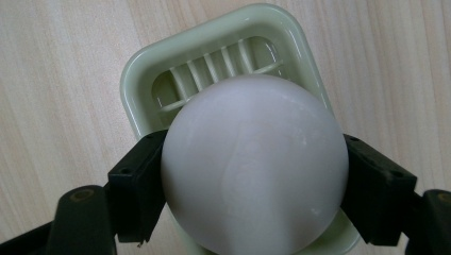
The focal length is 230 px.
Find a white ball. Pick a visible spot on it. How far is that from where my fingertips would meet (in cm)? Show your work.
Where the fingertips would meet: pixel (243, 140), depth: about 11.2 cm
White ball: pixel (254, 158), depth: about 6.8 cm
Forward = object depth - fingertip depth = 6.8 - 11.2 = -4.4 cm
Right of the fingertips: about 0.0 cm
Down from the fingertips: about 0.3 cm
Total distance = sqrt(forward^2 + right^2 + down^2) = sqrt((-4.4)^2 + 0.0^2 + 0.3^2) = 4.4 cm
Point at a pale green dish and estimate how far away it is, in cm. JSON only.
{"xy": [251, 41], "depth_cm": 10.8}
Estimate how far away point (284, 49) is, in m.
0.100
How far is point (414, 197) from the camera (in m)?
0.063
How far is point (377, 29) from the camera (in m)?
0.131
